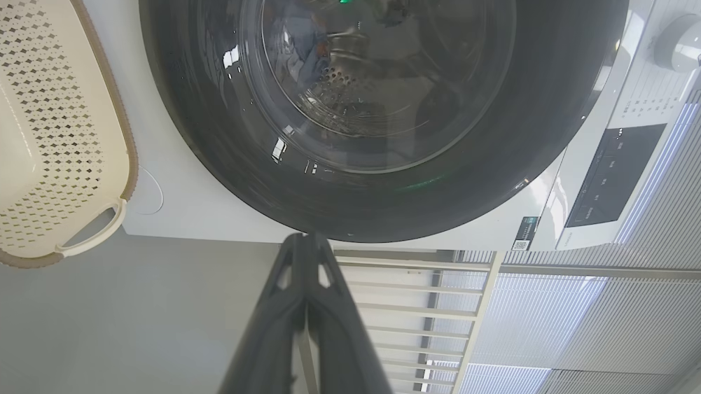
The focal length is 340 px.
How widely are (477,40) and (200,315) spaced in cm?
87.4

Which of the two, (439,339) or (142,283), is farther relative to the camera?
(439,339)

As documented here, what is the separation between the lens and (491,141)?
397mm

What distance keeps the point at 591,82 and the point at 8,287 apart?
682 mm

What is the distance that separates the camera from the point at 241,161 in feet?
1.309

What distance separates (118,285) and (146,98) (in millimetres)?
363

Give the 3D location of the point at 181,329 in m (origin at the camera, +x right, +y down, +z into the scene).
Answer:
(-0.400, 0.315, 0.784)

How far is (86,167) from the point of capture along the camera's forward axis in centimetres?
41.2

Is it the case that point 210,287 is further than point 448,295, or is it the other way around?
point 448,295

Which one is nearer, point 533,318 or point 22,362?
point 22,362

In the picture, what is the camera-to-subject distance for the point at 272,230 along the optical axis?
0.522 meters

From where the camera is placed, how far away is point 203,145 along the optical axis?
0.386m

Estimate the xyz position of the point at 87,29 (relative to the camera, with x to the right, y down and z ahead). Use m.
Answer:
(-0.292, -0.187, 0.337)

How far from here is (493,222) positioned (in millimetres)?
484

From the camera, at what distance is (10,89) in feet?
1.174

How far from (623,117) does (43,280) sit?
0.742 metres

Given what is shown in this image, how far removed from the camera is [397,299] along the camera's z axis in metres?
1.588
